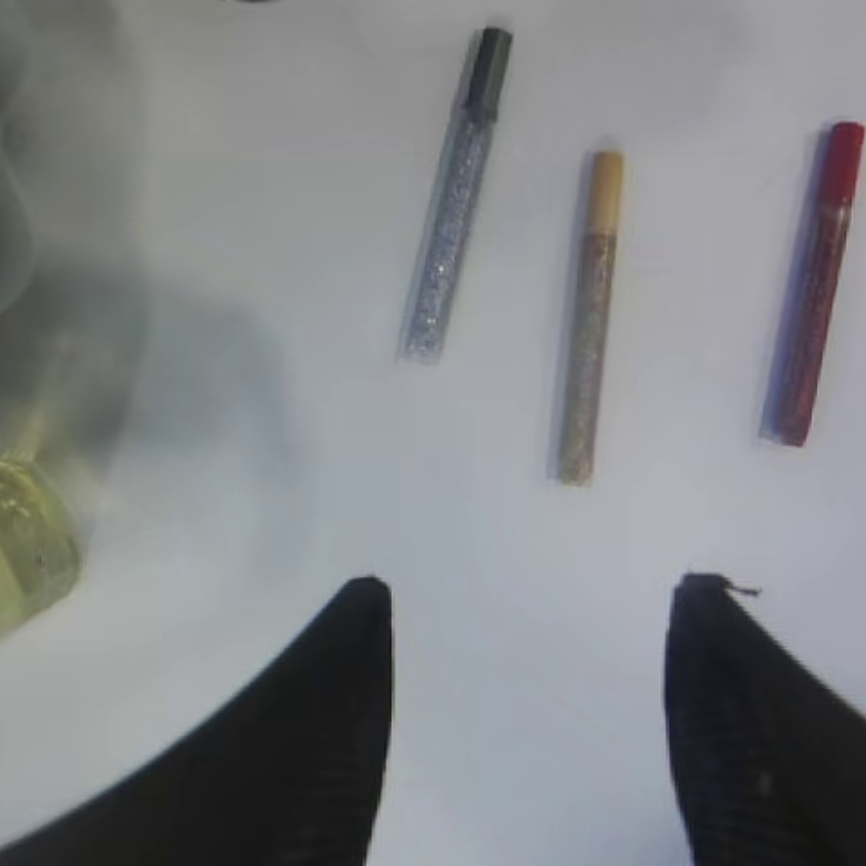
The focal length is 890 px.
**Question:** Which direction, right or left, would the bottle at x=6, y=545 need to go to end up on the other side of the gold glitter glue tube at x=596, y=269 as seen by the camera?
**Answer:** right

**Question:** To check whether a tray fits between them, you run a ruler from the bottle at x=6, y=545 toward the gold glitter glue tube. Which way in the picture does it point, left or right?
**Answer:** right

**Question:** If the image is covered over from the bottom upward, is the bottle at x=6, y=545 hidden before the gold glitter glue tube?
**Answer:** yes

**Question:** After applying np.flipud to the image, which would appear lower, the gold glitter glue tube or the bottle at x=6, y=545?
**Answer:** the gold glitter glue tube

